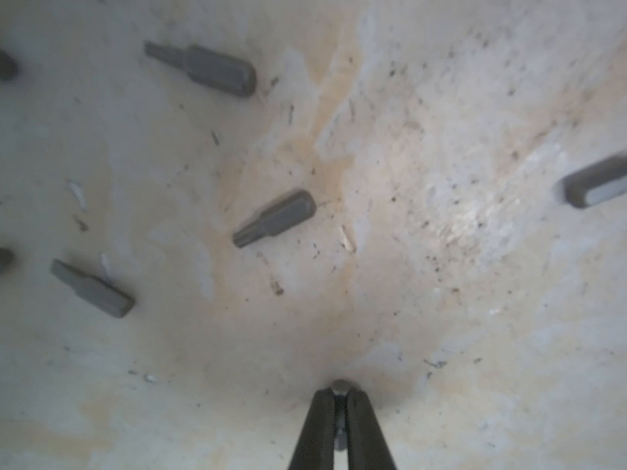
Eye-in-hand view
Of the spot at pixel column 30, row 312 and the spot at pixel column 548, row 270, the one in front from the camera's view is the spot at pixel column 548, row 270.
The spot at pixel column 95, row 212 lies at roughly 80mm from the camera.
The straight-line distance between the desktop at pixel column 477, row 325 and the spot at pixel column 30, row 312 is 147mm.
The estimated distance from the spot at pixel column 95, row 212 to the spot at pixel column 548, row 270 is 129mm.
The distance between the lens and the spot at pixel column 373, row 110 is 62mm.
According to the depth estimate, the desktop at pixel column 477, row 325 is 76mm from the camera.
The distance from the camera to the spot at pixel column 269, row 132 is 67mm.
